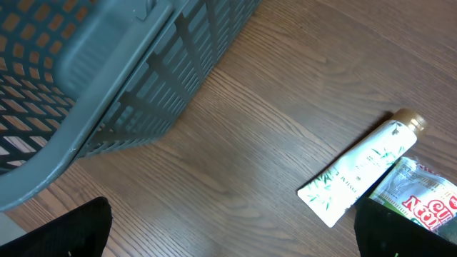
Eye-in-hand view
Q1. Are my fingertips within 50 cm of the gold cap?
A1. Yes

